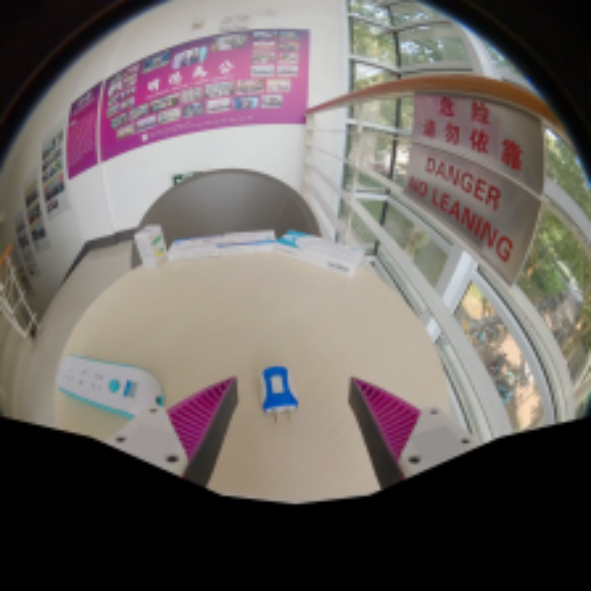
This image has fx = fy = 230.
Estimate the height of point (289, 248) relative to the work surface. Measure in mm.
19 mm
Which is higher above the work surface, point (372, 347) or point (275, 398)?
Point (275, 398)
